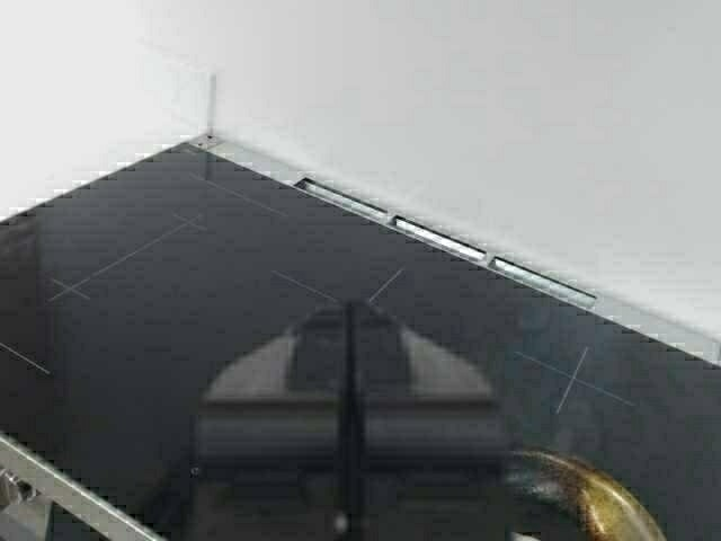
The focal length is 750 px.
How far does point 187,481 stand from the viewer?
583mm

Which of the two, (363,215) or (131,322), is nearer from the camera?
(131,322)

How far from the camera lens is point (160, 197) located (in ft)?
3.023

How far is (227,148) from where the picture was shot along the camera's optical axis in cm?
106.9

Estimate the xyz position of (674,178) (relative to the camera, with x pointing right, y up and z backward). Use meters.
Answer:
(0.352, 0.129, -0.844)

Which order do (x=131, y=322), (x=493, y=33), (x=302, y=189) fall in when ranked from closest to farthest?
(x=131, y=322), (x=493, y=33), (x=302, y=189)

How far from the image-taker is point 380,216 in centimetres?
99.8

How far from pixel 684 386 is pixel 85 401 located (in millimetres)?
612

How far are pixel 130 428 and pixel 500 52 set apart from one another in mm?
575

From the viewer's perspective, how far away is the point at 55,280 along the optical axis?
75.4 centimetres

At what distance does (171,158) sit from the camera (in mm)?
1014

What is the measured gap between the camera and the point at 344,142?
1.007 meters

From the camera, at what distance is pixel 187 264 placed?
0.818 metres

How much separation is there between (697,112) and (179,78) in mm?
678

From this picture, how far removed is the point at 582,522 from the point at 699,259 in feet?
1.307

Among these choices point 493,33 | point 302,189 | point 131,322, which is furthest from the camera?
point 302,189

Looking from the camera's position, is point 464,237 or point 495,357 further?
point 464,237

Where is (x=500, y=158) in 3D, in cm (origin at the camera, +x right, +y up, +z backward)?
(17.1, 16.6, -92.3)

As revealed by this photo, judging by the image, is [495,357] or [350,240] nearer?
[495,357]

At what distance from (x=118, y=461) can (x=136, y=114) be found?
2.264 feet

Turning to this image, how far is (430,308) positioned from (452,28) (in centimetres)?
32.6

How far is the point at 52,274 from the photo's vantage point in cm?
76.0

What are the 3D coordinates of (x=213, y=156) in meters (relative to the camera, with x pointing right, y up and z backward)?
(-0.205, 0.191, -1.043)
